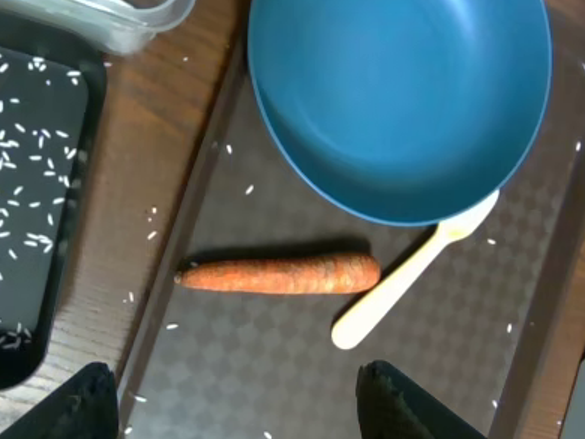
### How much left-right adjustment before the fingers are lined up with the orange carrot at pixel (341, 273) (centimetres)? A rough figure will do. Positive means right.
7

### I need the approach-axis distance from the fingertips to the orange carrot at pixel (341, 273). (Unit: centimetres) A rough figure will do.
19

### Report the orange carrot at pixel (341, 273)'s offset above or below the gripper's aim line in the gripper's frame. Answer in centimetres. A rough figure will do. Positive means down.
10

